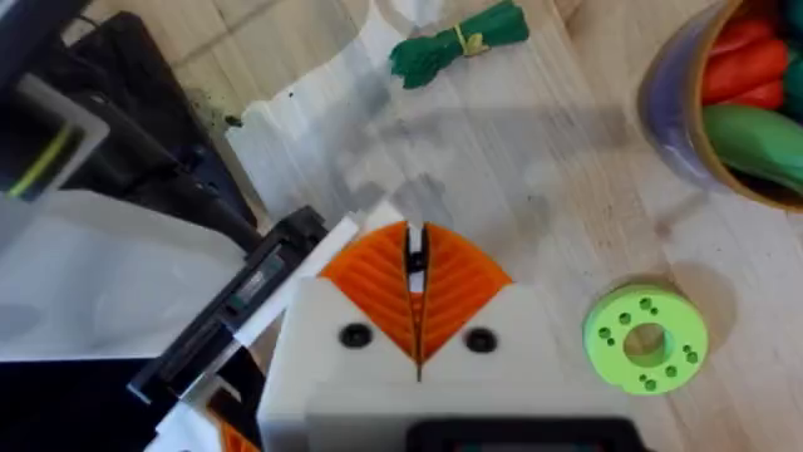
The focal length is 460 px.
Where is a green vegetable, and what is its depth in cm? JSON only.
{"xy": [754, 136], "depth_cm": 25.9}
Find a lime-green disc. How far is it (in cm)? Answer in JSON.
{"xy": [648, 374], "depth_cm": 36.3}
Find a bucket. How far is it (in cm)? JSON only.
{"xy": [670, 107], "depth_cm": 27.7}
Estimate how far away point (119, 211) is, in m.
0.14
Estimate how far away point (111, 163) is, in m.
0.19
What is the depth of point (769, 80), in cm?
27.3
